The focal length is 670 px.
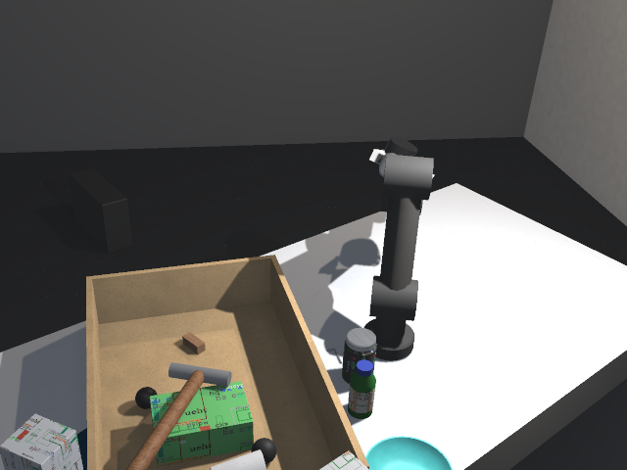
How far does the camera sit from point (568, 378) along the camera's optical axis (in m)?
1.364

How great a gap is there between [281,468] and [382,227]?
87.0 cm

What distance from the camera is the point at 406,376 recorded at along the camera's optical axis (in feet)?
4.419

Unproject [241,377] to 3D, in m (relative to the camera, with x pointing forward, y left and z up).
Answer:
(1.319, 0.141, -0.279)

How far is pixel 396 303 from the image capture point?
1325 mm

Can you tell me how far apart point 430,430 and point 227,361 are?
16.52 inches

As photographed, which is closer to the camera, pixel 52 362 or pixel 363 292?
pixel 52 362

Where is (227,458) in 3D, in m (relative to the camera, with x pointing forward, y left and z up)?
(1.147, 0.146, -0.381)

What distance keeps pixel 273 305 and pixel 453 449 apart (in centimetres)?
51.2

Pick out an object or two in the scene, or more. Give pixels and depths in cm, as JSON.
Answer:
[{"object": "bottle", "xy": [361, 391], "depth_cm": 120.7}, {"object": "ball", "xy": [265, 448], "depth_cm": 111.9}, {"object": "box", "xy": [206, 424], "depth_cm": 112.4}, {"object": "jar", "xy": [358, 351], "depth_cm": 126.7}]

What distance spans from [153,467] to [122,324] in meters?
0.400

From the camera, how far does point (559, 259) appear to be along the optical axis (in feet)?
5.759

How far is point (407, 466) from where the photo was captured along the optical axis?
114.8cm

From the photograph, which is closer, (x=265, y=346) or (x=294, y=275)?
(x=265, y=346)

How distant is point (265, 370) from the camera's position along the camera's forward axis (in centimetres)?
133.9

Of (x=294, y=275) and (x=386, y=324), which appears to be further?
(x=294, y=275)

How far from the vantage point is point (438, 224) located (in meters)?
1.888

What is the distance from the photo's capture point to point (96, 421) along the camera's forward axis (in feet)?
3.557
